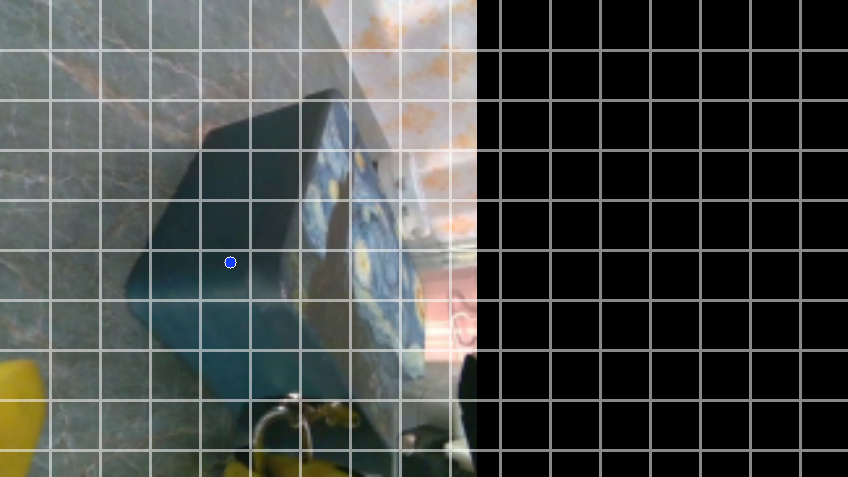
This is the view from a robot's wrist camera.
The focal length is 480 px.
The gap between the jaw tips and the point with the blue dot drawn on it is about seven centimetres.
